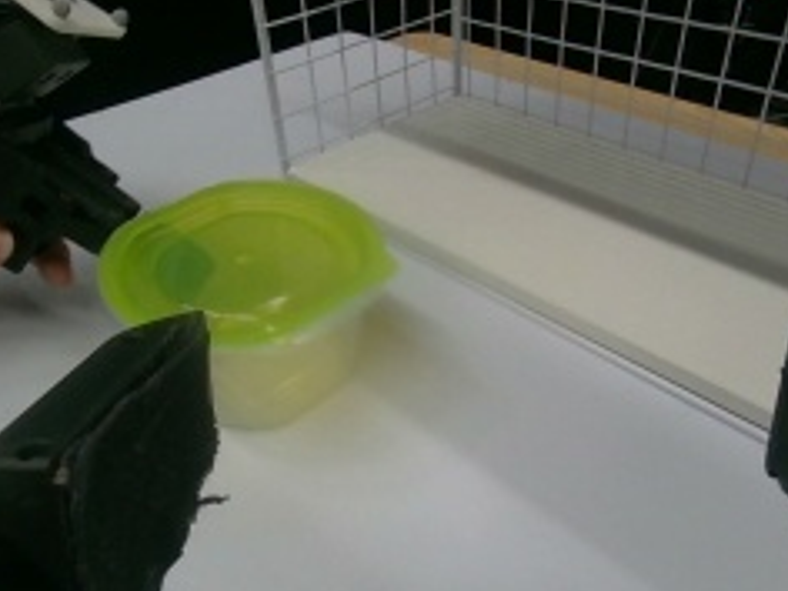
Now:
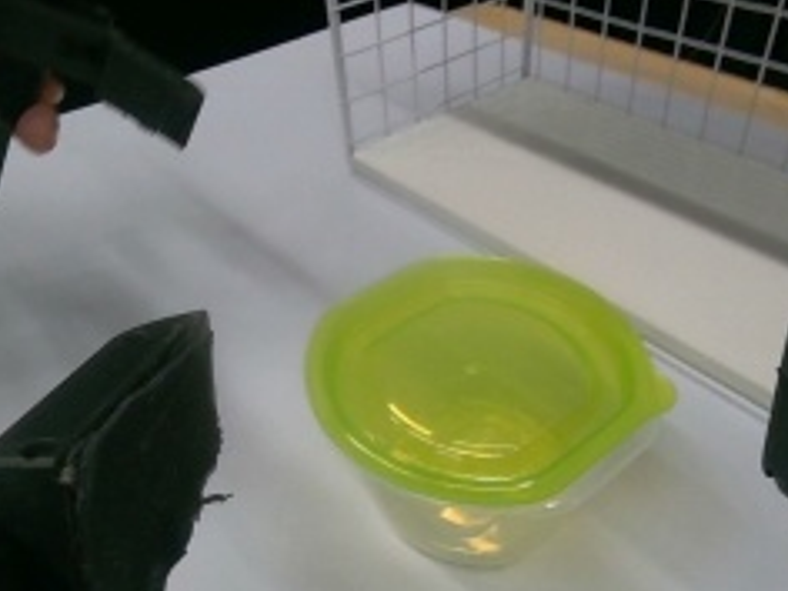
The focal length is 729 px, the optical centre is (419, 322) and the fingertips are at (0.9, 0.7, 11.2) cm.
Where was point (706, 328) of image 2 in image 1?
[640, 323]
